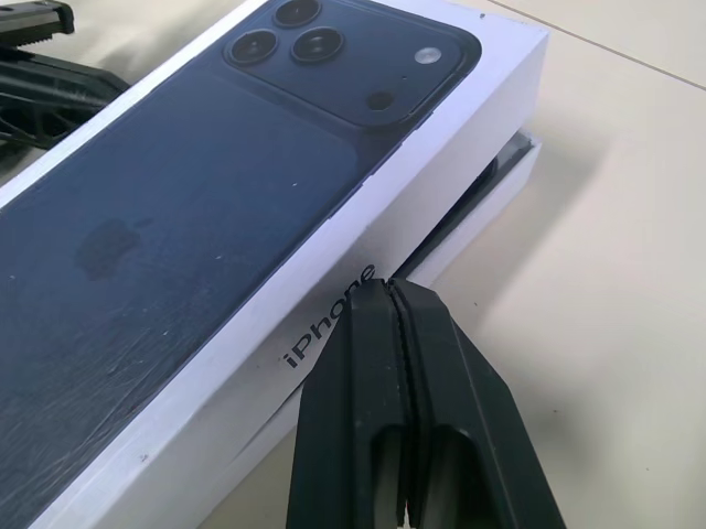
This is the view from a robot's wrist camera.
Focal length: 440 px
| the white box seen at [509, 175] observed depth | 12.6 centimetres |
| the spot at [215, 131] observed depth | 11.3 centimetres |
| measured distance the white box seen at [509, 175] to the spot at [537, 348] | 5.1 centimetres |
